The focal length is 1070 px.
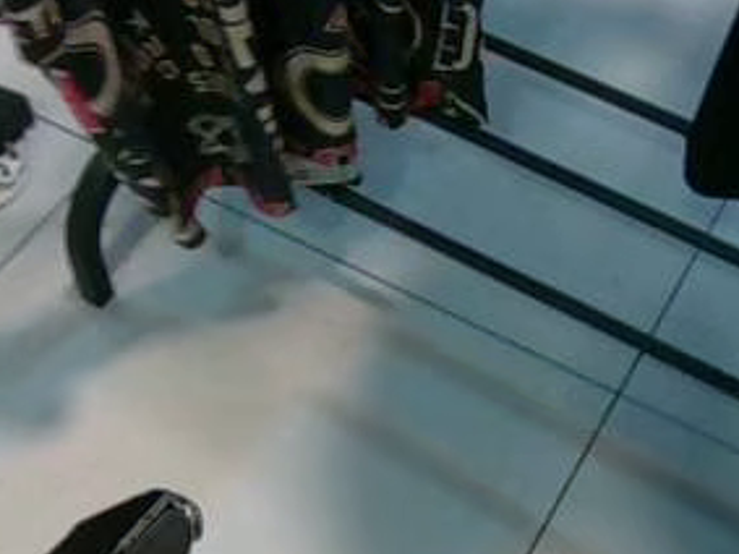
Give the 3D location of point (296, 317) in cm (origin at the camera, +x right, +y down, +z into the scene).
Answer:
(-6.5, 3.7, 96.2)

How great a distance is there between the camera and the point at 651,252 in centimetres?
98.0

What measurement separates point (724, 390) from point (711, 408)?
2.1cm

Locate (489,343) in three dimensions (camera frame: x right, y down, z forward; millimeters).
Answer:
(106, 59, 938)

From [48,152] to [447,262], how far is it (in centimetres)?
41.8

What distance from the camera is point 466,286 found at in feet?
3.19

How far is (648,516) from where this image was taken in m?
0.84

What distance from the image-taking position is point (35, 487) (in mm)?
870

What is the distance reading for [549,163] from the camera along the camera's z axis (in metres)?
1.04

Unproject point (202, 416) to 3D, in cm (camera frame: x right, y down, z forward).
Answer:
(-14.1, 11.9, 90.5)

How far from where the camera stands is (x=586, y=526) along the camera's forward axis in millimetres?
838

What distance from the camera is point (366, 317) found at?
959 mm

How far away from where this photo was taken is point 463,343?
939 millimetres

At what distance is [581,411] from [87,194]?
45.3 cm

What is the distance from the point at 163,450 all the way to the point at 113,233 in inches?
9.49

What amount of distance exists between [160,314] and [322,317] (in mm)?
145

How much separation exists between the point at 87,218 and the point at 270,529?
1.003 ft

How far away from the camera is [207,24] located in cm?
69.8
